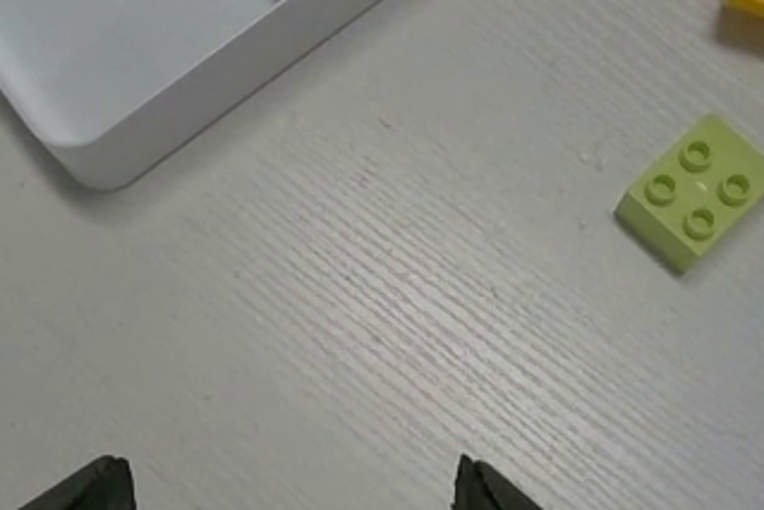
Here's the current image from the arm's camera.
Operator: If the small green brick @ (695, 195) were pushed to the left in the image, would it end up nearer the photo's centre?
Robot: yes
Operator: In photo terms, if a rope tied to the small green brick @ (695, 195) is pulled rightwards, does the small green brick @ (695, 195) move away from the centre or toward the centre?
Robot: away from the centre
